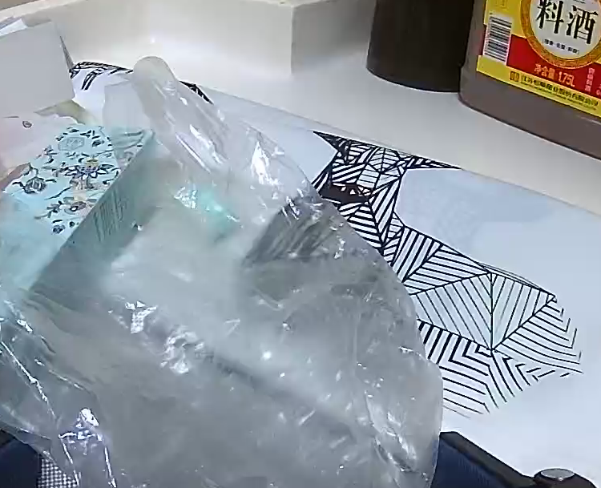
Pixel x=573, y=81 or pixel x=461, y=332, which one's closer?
pixel x=461, y=332
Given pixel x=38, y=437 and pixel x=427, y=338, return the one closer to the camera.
pixel x=38, y=437
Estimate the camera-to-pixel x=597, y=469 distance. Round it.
5 inches
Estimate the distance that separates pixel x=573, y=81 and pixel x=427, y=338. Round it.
10 inches
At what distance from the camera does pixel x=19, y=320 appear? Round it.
5 inches
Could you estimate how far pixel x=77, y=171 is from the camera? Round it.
7 inches
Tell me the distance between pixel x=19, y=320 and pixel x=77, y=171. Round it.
3 inches
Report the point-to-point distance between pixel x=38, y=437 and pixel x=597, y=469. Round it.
6 inches
